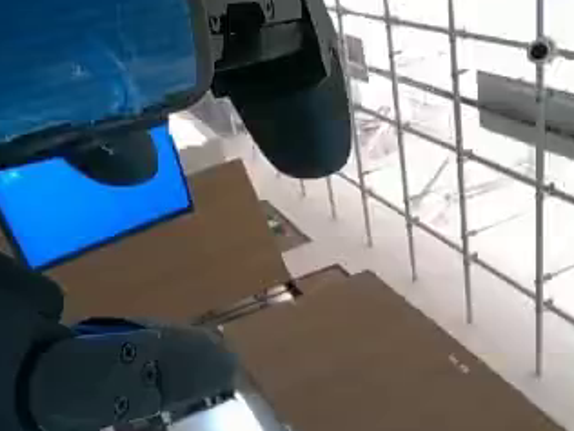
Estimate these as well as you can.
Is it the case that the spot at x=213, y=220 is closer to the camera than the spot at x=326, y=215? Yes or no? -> Yes
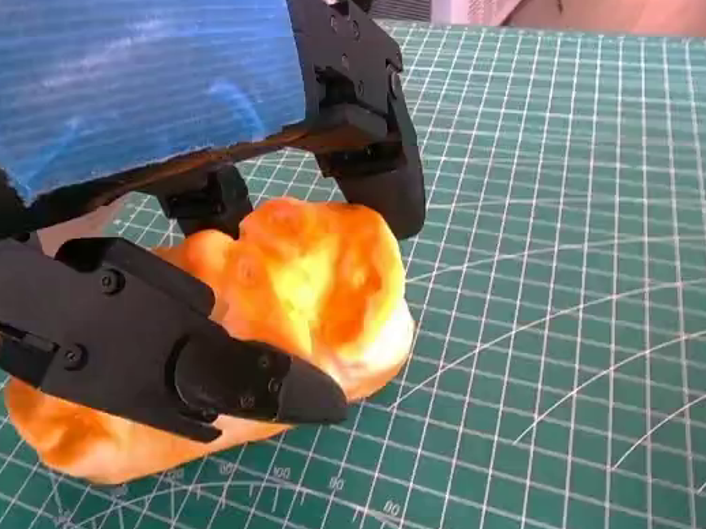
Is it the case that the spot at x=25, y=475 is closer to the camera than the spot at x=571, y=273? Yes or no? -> Yes
